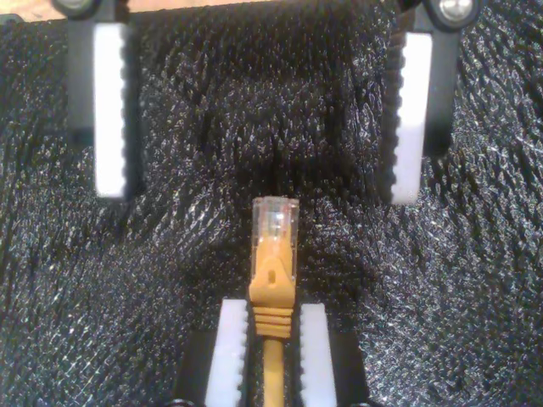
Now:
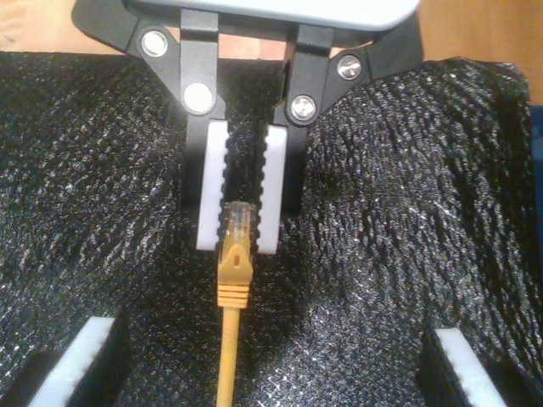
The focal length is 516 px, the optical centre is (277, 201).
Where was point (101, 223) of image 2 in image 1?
[145, 193]
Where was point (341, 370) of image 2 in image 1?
[422, 334]
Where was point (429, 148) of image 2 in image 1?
[505, 75]
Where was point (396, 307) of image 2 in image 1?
[481, 261]
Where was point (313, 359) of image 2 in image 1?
[389, 324]
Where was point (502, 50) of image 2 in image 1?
out of view
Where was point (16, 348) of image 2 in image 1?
[70, 331]
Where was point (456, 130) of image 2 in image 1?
[534, 51]
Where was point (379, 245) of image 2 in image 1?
[455, 192]
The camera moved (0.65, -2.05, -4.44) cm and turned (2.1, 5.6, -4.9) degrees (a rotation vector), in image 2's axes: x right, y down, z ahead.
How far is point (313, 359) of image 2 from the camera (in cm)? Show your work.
Same point in image 1: (389, 324)
Lens distortion: small
Without the rotation = (389, 324) rotated by (-2.1, -5.6, 4.9) degrees = (326, 349)
Disparity in x = 326 - 313 = 13 px
Pixels from centre = 326 - 277 = 49 px
Depth = (focal length * move right - pixels from centre * move ahead) / disparity = (516 * 0.65 - 49 * (-4.44)) / 13 = (335.4 - (-217.56)) / 13 = 552.96 / 13 = 42.5 cm
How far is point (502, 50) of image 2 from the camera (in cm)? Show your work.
Same point in image 1: out of view, so can't triangulate
Depth by eye ≈ 144.9 cm
